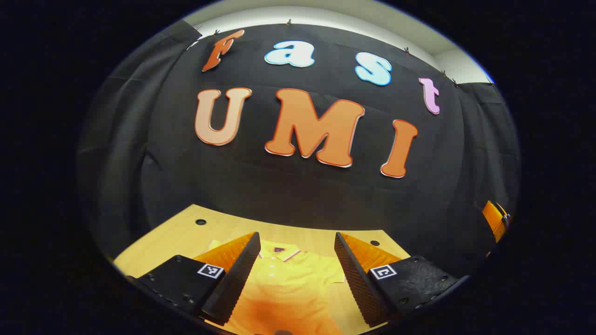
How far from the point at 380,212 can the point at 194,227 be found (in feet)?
2.933

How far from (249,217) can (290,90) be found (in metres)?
0.711

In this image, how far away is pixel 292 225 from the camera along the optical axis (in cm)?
70.5

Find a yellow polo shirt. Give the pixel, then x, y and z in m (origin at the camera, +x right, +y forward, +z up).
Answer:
(288, 284), at (-0.031, 0.341, -0.401)

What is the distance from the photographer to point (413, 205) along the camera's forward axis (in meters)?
0.636

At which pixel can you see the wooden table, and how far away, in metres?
(181, 235), 0.411 metres

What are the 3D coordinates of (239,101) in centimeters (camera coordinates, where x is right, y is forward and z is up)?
(-26.7, 56.0, 36.1)

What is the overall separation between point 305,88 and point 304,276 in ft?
2.659

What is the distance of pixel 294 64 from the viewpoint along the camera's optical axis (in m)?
0.511

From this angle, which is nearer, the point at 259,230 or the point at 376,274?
the point at 376,274

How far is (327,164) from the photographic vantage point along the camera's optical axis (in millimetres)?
620

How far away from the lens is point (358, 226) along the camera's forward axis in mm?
691

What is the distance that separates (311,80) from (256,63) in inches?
11.77

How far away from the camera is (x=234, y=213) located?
70.6 cm

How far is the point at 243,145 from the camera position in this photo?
61.6cm

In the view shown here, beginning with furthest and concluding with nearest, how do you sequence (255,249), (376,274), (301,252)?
(301,252) → (255,249) → (376,274)

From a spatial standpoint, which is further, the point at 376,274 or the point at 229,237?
the point at 229,237

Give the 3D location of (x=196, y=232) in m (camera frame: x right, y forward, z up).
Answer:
(-0.426, 0.465, -0.288)

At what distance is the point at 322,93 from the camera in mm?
541
